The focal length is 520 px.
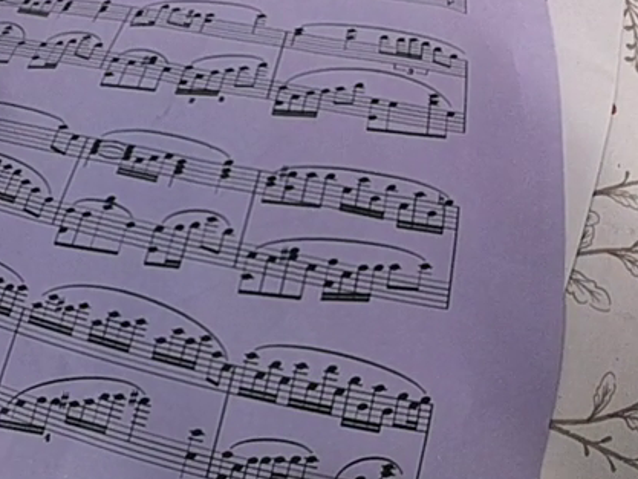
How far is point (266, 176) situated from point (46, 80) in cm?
7.2

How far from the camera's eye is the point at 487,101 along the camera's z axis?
134 mm

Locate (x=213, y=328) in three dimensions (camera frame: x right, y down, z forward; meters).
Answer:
(-0.022, 0.019, 0.108)

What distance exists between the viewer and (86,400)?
0.099 metres

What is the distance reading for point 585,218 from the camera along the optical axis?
0.123 metres

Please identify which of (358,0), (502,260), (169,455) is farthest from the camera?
(358,0)

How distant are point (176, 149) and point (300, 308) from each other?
5.0 cm

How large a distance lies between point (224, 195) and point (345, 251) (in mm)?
31

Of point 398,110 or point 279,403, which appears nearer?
point 279,403

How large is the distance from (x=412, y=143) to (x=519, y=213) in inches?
1.25

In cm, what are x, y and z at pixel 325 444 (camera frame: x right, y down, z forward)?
(0.2, 4.1, 10.0)

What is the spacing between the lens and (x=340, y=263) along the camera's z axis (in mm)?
115

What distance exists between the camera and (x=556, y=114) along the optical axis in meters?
0.135

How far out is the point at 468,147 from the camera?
0.420 ft

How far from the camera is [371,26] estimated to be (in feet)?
0.465

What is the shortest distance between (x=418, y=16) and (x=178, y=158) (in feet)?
0.272

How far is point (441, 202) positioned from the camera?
0.399 ft

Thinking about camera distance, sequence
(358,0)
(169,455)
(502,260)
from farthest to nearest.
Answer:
(358,0)
(502,260)
(169,455)

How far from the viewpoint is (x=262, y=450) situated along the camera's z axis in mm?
99

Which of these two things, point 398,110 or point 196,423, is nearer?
point 196,423

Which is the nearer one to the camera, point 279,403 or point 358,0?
point 279,403

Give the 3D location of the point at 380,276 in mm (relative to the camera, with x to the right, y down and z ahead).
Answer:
(13, 8, 114)
